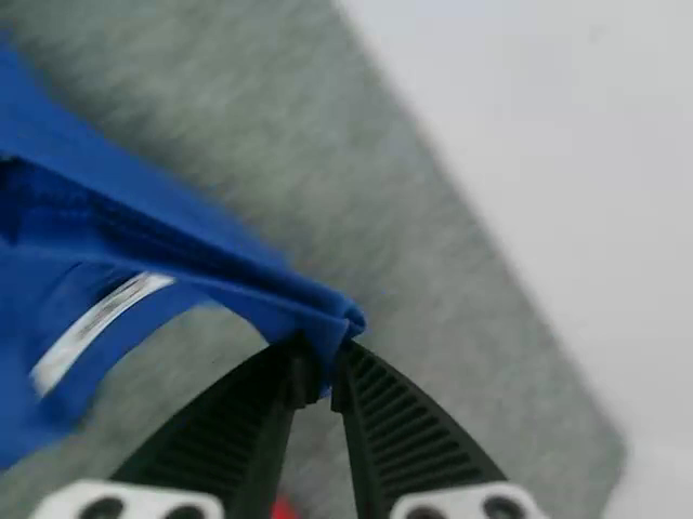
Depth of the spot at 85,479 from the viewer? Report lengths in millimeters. 215
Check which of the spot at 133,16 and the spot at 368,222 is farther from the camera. spot at 368,222
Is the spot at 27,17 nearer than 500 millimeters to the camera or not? Yes
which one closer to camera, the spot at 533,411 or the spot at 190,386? spot at 190,386
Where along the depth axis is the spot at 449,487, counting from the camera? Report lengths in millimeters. 80
